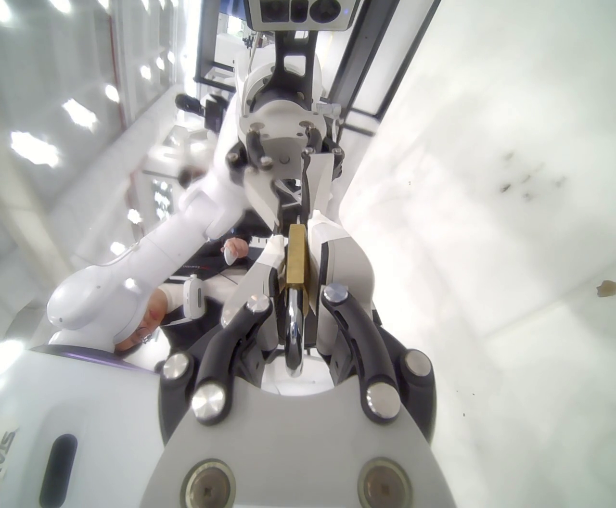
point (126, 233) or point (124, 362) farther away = point (126, 233)
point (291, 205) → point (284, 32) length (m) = 0.140
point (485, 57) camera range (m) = 0.251
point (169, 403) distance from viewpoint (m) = 0.062
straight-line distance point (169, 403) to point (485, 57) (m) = 0.413
